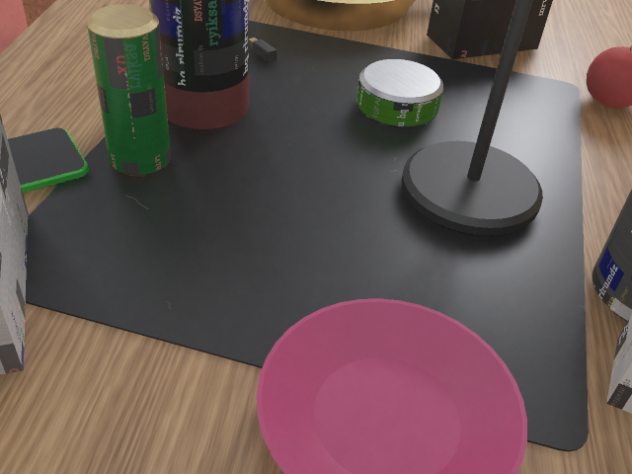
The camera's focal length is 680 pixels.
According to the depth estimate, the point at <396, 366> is 0.447 m from the camera.
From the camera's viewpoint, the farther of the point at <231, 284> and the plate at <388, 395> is the point at <231, 284>.
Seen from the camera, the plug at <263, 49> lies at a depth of 0.751 m.
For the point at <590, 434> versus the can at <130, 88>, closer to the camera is the point at <590, 434>.
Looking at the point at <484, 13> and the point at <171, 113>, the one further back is the point at <484, 13>.
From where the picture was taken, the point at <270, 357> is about 0.422 m away.
